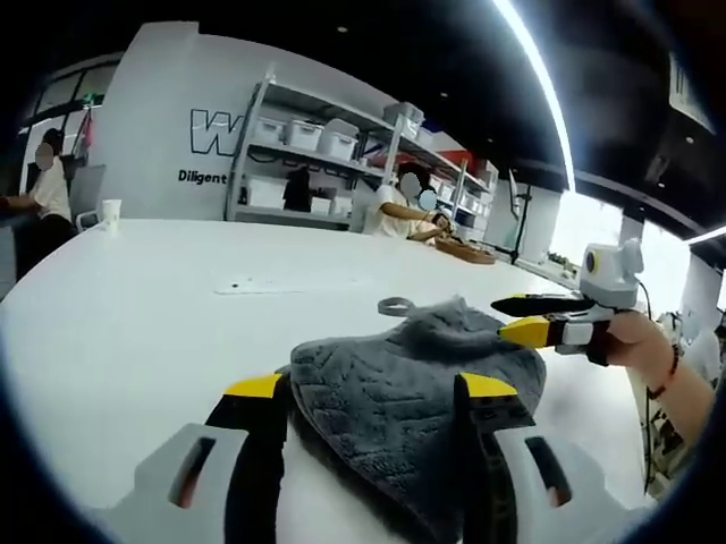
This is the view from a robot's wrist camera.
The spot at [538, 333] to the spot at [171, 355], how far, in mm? 310 millimeters
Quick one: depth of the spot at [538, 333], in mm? 150 millimeters
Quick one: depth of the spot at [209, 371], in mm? 159 millimeters
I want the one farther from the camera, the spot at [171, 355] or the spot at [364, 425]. The spot at [171, 355]
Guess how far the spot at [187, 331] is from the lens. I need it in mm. 191 millimeters
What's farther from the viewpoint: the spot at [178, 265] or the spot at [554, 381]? The spot at [178, 265]
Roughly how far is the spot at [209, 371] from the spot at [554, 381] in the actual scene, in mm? 453 millimeters
